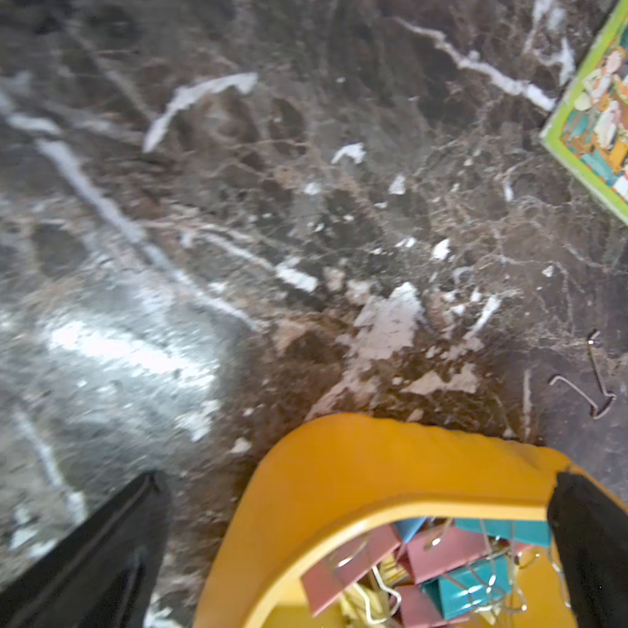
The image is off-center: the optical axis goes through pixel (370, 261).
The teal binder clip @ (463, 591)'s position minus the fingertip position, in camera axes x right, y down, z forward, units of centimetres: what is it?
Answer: 5.8, 11.9, 12.9
